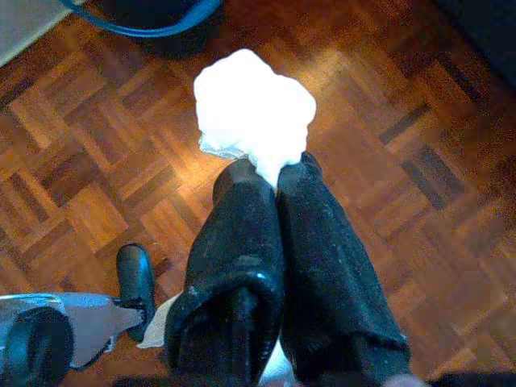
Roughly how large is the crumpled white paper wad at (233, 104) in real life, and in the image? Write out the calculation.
Actual span ≈ 3.7 cm
Edge pixels: (193, 84), (307, 142)
Span in the image = √((307 - 193)² + (142 - 84)²) = 128 px
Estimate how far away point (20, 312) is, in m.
0.28
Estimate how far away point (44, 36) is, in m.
0.71
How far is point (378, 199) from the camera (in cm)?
66.9
